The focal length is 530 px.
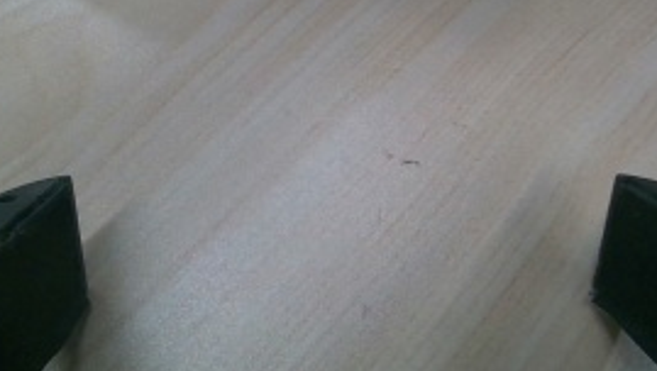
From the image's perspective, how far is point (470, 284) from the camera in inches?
4.03

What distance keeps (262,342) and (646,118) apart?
96mm

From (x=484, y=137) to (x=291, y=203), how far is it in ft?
0.144

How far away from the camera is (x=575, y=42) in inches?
5.07

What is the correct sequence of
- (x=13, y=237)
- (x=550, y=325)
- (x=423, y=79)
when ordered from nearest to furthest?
(x=13, y=237), (x=550, y=325), (x=423, y=79)

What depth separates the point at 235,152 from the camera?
109 millimetres

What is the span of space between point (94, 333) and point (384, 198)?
0.060 meters

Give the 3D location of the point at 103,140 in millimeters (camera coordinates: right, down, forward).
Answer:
(-47, -9, 107)

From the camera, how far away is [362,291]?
0.327 feet

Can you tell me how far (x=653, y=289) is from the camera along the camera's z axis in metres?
0.077

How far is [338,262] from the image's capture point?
10.1cm

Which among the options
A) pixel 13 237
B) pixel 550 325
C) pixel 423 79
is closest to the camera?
pixel 13 237

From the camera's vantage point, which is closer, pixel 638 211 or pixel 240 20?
pixel 638 211

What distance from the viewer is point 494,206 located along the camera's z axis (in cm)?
10.9

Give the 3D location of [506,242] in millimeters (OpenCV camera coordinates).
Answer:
(34, 11, 106)

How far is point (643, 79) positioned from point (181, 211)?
0.352 ft

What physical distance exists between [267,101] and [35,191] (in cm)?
5.4

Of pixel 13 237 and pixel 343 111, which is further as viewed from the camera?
pixel 343 111

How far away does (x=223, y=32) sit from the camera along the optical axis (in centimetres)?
12.1

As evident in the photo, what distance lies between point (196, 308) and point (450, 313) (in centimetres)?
4.6

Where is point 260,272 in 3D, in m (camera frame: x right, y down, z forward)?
(-0.013, 0.016, 0.099)

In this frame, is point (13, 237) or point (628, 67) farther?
point (628, 67)

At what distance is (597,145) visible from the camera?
0.385ft
